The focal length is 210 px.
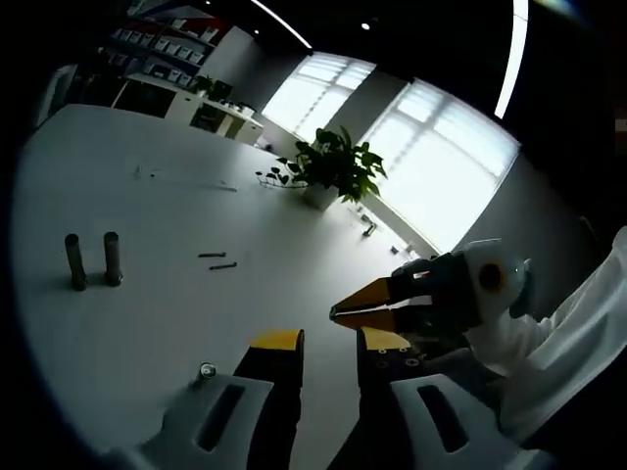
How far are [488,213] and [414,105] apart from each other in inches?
66.52

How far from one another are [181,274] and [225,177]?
419mm

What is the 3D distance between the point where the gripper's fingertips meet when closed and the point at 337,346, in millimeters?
235

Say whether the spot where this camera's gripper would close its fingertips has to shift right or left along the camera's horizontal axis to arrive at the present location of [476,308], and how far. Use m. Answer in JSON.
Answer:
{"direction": "right", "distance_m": 0.128}

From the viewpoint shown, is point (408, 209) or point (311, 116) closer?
point (408, 209)

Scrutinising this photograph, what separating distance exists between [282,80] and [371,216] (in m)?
3.80

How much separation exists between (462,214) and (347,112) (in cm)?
210.3

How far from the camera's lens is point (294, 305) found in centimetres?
33.8

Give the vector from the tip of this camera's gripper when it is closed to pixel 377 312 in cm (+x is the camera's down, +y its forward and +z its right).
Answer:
(-0.1, 3.5, 3.6)

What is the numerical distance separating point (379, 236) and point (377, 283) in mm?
1154

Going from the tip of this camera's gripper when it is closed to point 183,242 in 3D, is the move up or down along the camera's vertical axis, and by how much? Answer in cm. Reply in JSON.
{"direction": "up", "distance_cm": 5.3}

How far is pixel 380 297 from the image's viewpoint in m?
0.15

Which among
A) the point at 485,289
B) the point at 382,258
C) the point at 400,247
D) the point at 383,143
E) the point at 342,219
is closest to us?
the point at 485,289

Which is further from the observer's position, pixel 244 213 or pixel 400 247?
pixel 400 247

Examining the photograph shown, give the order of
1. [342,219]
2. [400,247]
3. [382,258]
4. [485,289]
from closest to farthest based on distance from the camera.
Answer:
[485,289] < [382,258] < [342,219] < [400,247]

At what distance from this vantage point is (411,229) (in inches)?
89.29

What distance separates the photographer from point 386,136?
2.42 m

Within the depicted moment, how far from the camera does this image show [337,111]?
105.34 inches

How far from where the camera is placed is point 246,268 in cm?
33.3

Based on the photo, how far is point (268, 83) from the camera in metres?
3.54

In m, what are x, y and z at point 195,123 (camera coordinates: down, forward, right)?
(-2.191, 2.915, -2.499)

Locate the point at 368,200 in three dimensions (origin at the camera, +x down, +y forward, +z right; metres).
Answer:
(-0.480, 2.511, 0.523)

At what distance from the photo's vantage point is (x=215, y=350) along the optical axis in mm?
186

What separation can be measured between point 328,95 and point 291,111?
2.529ft

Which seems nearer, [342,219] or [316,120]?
[342,219]

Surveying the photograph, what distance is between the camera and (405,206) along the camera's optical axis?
2.35 metres

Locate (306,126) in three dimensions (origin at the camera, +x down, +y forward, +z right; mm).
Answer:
(-1870, 3093, -342)
